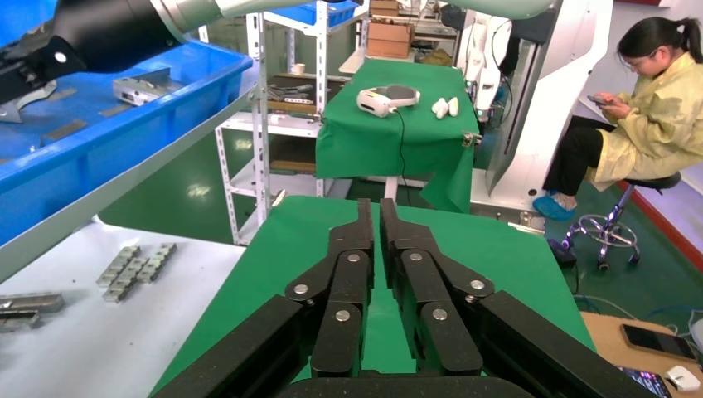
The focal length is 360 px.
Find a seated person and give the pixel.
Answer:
[655, 109]

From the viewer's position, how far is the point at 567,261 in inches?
72.41
